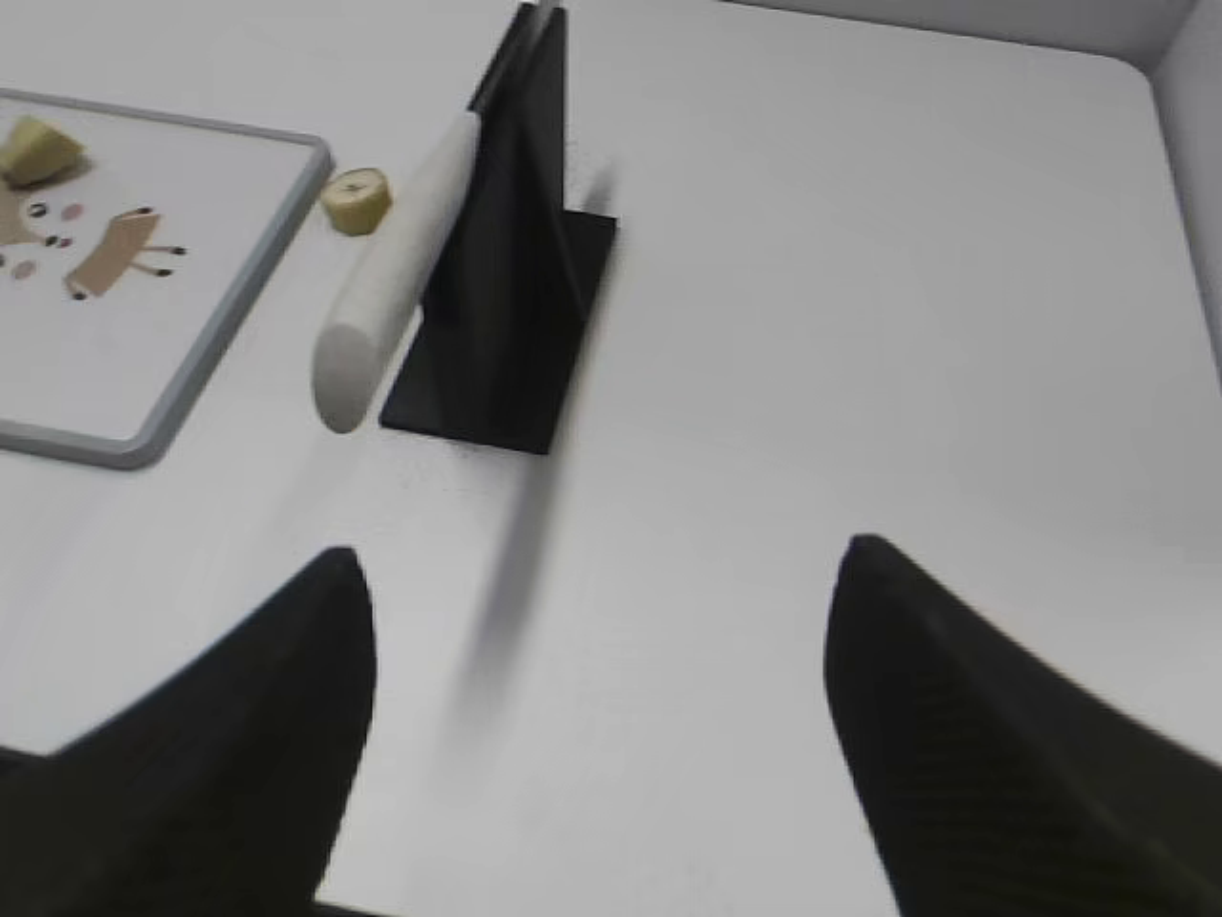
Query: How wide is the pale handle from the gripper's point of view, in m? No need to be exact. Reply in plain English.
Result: Approximately 0.02 metres.
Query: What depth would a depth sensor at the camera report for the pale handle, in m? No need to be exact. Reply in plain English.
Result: Close to 0.26 metres.
